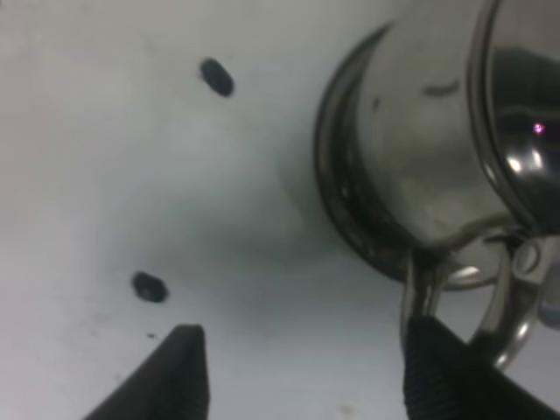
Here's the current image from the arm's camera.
From the lens, the spot at pixel (117,178) is about 16.6 cm away.
The depth of the spot at pixel (65,285) is 16.2 cm.
The z-distance from the camera to the spot at pixel (391,226) is 16.3 cm.
A straight line from the spot at pixel (65,285) to the spot at pixel (201,93) would be 7.3 cm long.
The direct distance between the spot at pixel (356,46) and the spot at pixel (117,178) works out to 9.0 cm.
The distance from the camera to the spot at pixel (201,93) is 17.2 cm.
